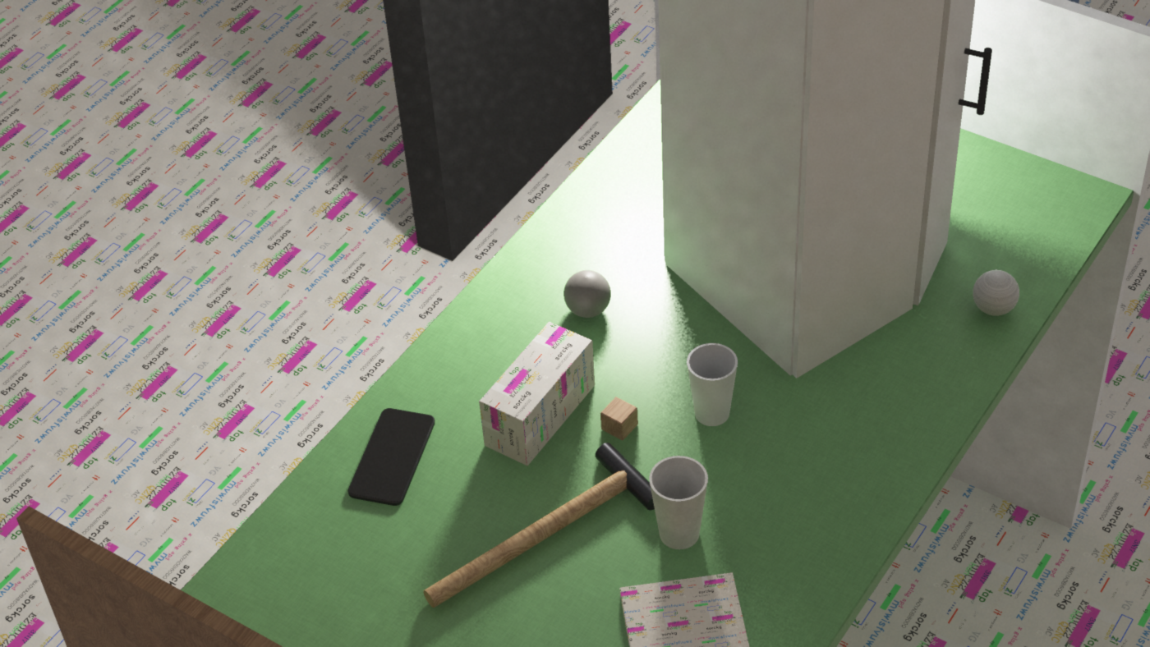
i need the depth for the cup at (712, 382)
Answer in m.
=> ~2.64 metres.
Say whether the ball at (995, 292) is located less than 2 metres from the camera that shot this.
=> No.
How far into the scene is the box at (537, 393), counting from the camera, in m?
=> ~2.65 metres.
Could you estimate how far the surface at (324, 328) is from the camera, in m?
=> ~3.98 metres.
